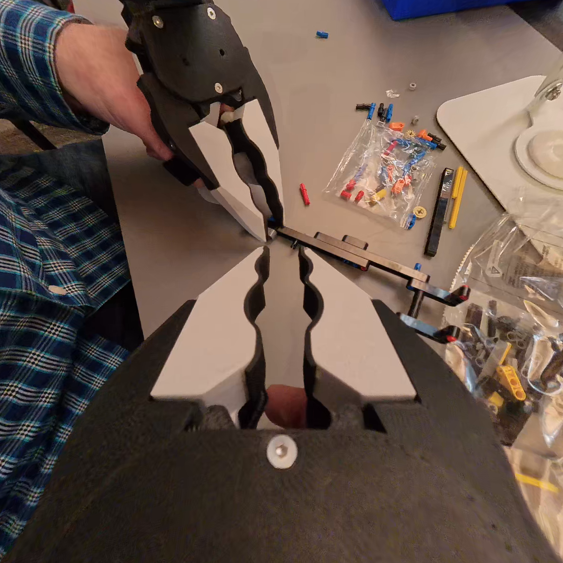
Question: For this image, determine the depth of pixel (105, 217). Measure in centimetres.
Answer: 30.6 cm.

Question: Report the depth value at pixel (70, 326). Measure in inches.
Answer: 8.2 in.

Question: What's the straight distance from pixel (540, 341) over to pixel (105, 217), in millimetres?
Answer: 444 mm.

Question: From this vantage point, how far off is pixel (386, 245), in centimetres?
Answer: 23.9 cm.

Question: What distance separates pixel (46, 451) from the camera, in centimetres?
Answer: 20.6 cm.

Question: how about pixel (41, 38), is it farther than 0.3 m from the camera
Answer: No.

